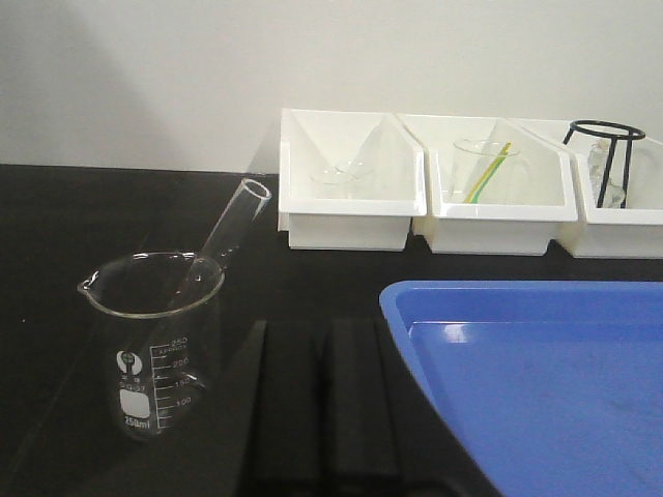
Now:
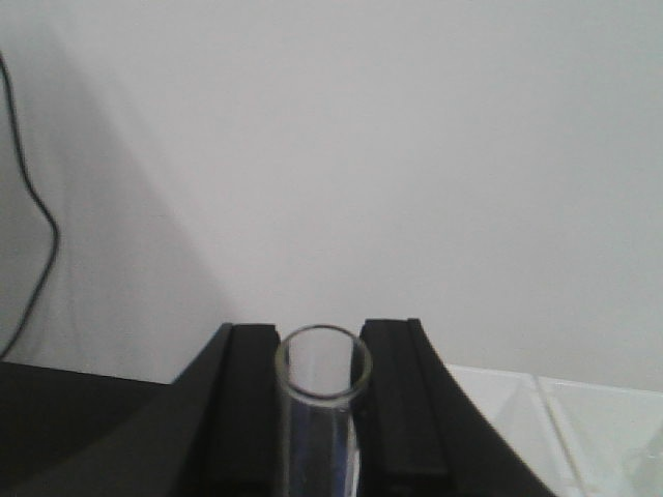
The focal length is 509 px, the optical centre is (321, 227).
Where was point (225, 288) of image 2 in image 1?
[131, 64]
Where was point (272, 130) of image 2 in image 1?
out of view
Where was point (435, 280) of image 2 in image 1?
[322, 43]
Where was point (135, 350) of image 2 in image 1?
[49, 134]
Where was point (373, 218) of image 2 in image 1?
out of view
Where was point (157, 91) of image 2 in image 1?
out of view
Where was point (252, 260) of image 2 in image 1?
[155, 33]
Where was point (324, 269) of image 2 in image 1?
[224, 39]
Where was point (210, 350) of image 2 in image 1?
on the gripper
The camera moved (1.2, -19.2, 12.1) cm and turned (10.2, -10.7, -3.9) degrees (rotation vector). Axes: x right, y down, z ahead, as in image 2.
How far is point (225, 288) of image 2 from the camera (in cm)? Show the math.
Same point in image 1: (131, 64)
Lens distortion: small
Without the rotation = (131, 64) rotated by (-10.2, 10.7, 3.9) degrees = (246, 157)
Parallax in y = 157 - 288 = -131 px
Pixels from centre = 157 - 227 = -70 px
Depth = (focal length × move down - pixels from centre × move ahead) / parallax = (509 × (-19.2) - (-70) × 12.1) / (-131) = (-9772.8 - (-847)) / (-131) = -8925.8 / (-131) = 68.1 cm
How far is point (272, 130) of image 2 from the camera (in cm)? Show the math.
Same point in image 1: out of view, so can't triangulate
Estimated depth ≈ 62.0 cm
